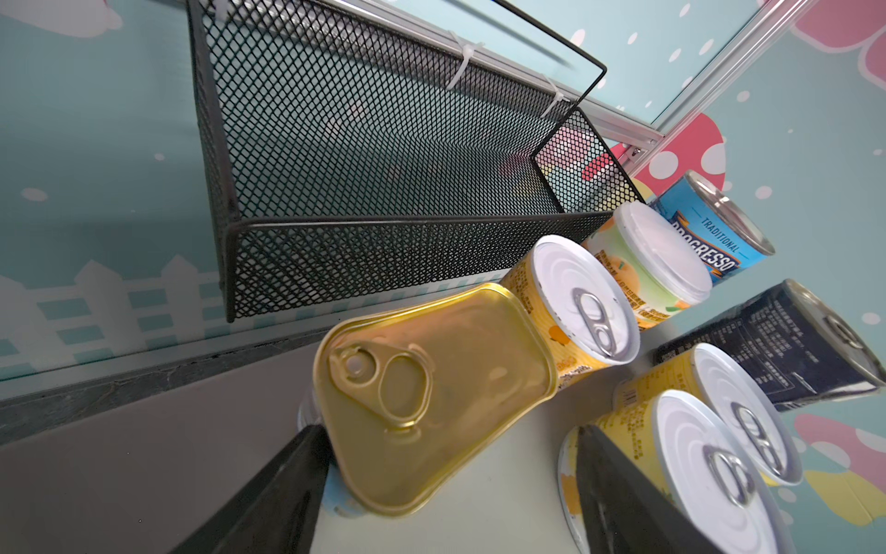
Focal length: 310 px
- Next target the SPAM tin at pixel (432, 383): what gripper-frame move gets the fingertips there (centimetres)? Just the number. Positive means right and down and forward.
= (-0.5, -0.7, 1.7)
